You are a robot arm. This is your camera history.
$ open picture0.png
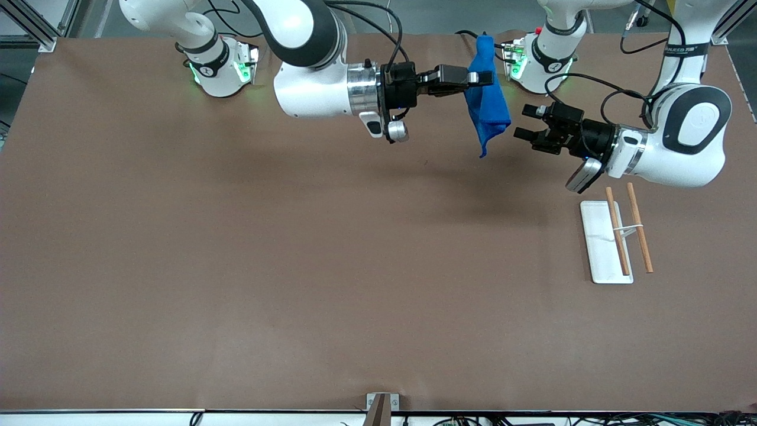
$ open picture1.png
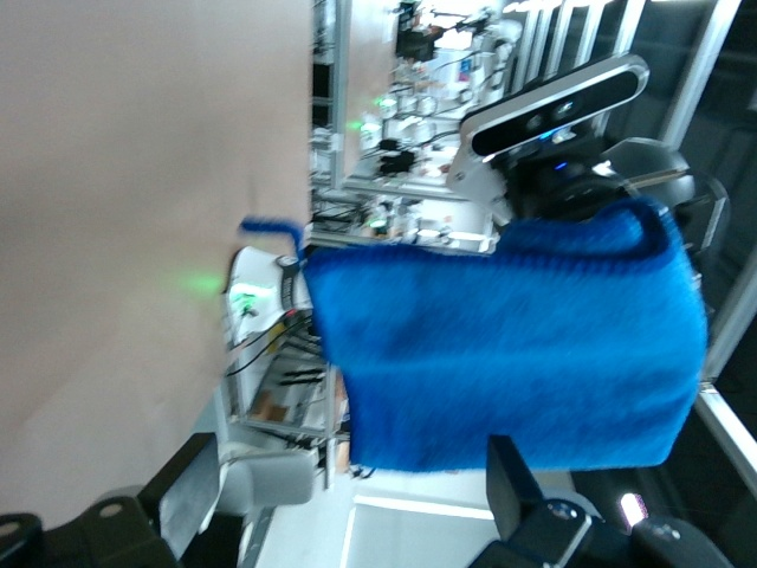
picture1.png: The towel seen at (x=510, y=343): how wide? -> 10.2 centimeters
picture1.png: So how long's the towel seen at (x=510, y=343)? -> 15.9 centimeters
